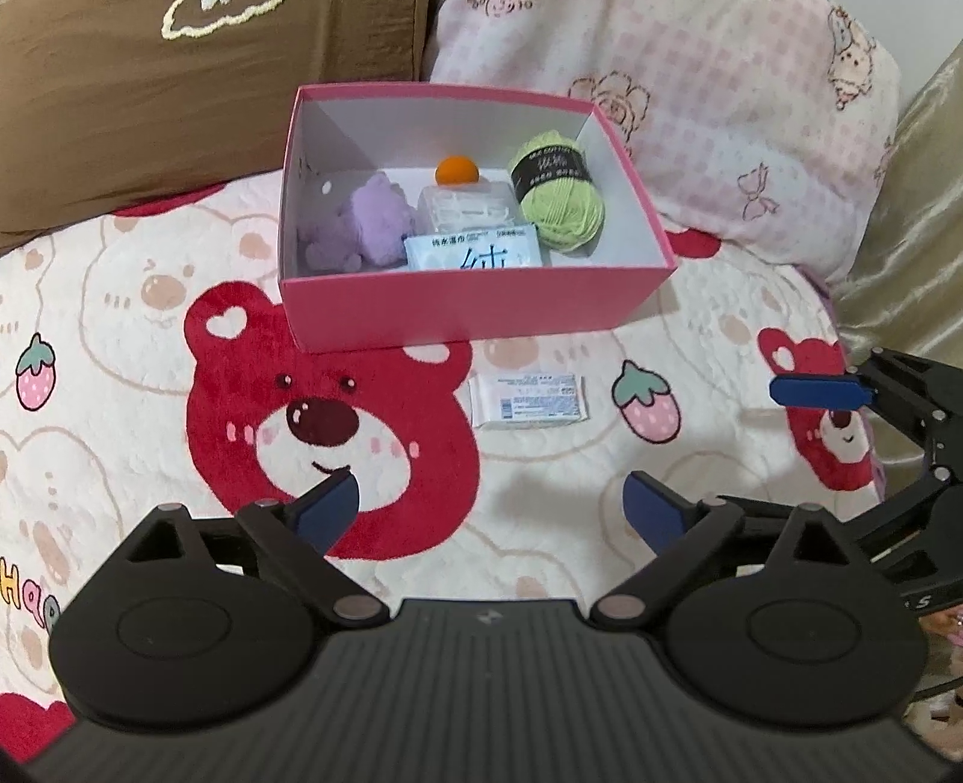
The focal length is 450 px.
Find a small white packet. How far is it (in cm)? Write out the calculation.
Location: (530, 400)
Endpoints: (469, 402), (582, 396)
Apparent size = sqrt((582 - 469)**2 + (402 - 396)**2) = 113 px
Real size ~ 9.0 cm
Distance from the camera = focal length * real size / apparent size = 450 * 9.0 / 113 = 35.8 cm
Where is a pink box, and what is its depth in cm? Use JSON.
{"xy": [470, 314], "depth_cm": 32.3}
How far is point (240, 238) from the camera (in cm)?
35.2
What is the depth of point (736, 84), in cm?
35.9
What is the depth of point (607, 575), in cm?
31.2
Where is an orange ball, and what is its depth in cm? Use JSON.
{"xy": [457, 170], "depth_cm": 39.0}
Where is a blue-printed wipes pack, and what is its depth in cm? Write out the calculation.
Location: (473, 253)
Endpoints: (406, 255), (539, 245)
Apparent size = sqrt((539 - 406)**2 + (255 - 245)**2) = 133 px
Real size ~ 11.4 cm
Distance from the camera = focal length * real size / apparent size = 450 * 11.4 / 133 = 38.6 cm
